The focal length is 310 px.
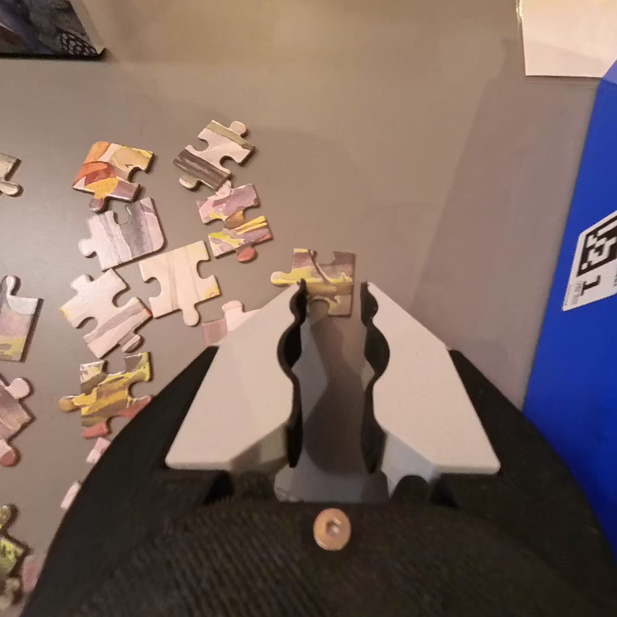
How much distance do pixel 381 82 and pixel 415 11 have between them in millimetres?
58

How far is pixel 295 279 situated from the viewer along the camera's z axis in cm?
16.1

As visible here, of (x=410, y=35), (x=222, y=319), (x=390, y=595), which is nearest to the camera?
(x=390, y=595)

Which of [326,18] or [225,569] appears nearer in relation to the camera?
[225,569]

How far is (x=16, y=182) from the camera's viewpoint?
183 millimetres

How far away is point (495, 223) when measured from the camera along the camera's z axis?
0.527 ft

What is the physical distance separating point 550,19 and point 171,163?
24.6 centimetres

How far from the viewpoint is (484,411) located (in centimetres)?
7.1

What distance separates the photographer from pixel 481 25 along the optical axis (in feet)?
0.62

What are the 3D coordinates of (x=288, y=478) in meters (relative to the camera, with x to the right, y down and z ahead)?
(-0.008, 0.077, 0.140)

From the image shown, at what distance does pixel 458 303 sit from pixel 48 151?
235 millimetres

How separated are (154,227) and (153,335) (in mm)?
57

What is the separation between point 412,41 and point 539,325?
183 millimetres

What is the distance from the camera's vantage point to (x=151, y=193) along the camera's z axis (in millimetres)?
177

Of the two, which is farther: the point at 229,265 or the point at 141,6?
the point at 141,6

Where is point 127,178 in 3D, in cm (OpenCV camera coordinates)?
(-9.6, -6.9, 17.8)

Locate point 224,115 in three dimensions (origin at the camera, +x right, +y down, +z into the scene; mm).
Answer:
(-47, -109, 185)

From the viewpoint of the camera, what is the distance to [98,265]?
0.555ft

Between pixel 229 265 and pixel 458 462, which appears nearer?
pixel 458 462

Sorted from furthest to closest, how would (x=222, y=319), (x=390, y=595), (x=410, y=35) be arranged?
(x=410, y=35)
(x=222, y=319)
(x=390, y=595)

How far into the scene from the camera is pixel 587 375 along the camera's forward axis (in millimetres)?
103

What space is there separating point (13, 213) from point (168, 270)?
0.09 meters

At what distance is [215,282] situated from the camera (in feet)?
0.54
